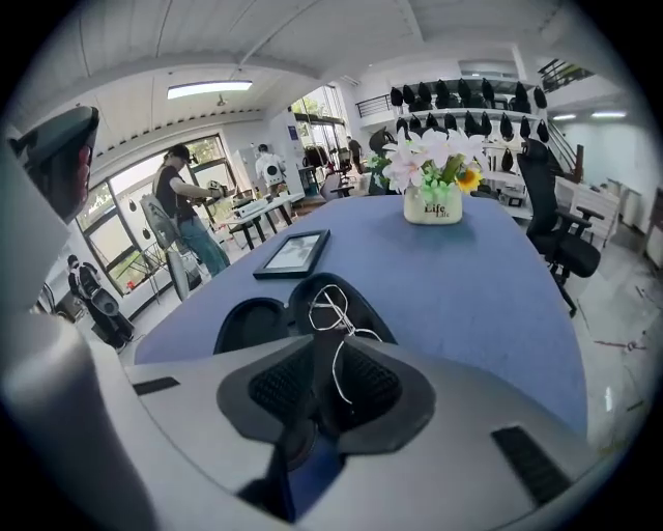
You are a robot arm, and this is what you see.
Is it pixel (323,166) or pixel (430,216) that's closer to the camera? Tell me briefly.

Pixel (430,216) is the nearer one.

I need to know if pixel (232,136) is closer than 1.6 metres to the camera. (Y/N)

N.

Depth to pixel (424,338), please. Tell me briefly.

It's roughly 0.13 metres from the lens.

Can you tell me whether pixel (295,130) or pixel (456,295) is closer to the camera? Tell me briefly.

It's pixel (456,295).

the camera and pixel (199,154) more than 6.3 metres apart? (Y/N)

N.

